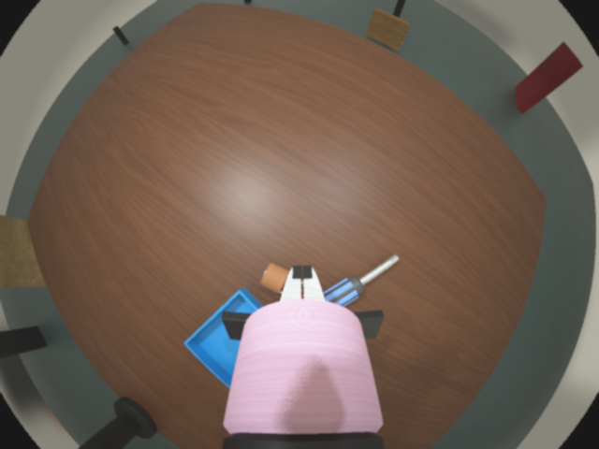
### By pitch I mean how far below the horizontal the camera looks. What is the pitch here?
81 degrees

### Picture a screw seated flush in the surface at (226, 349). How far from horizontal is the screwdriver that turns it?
90 degrees

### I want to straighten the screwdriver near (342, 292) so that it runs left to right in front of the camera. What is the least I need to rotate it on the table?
30 degrees

